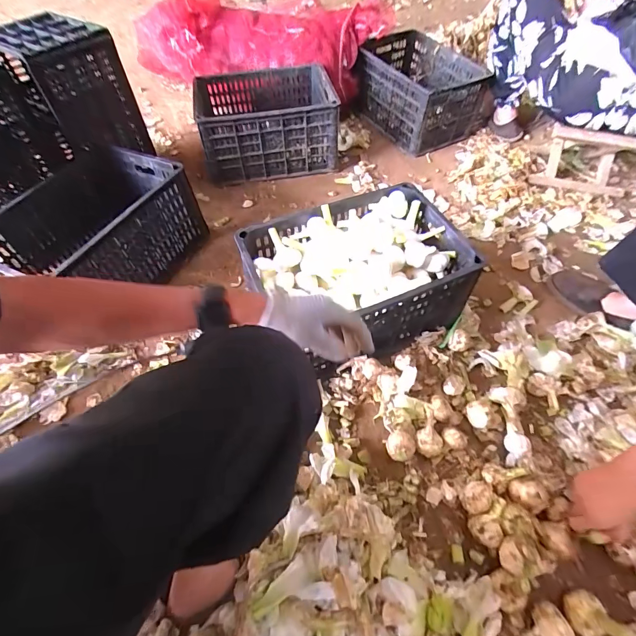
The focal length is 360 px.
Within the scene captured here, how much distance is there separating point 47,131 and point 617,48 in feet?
4.719

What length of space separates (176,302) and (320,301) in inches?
6.75

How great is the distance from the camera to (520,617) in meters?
0.574

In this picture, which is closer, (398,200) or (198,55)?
(398,200)

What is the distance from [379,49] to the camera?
1.474 m

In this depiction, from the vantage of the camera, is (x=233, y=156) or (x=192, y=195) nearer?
(x=192, y=195)

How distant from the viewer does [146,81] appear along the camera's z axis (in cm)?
158.5

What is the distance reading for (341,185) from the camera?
49.27 inches

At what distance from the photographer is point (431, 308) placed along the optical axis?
0.801 meters

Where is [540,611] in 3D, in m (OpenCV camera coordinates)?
(0.335, 0.442, 0.547)

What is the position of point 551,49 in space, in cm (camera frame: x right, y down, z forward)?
(65.8, -75.8, 102.5)

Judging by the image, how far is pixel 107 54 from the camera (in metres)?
0.915

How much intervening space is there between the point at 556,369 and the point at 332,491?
567 millimetres

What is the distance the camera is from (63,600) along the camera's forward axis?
29.5 cm

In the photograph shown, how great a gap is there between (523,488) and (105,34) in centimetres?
135.3

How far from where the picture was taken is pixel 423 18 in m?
2.106

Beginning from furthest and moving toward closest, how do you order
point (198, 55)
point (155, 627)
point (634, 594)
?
point (198, 55)
point (634, 594)
point (155, 627)

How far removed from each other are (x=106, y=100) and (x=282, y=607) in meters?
1.261

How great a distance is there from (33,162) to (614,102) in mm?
1528

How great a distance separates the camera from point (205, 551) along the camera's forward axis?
0.332m

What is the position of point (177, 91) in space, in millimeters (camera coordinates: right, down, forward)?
(-595, -960, 1545)

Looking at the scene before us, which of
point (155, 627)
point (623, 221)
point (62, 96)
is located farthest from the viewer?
point (623, 221)

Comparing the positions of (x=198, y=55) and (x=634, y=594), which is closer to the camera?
(x=634, y=594)
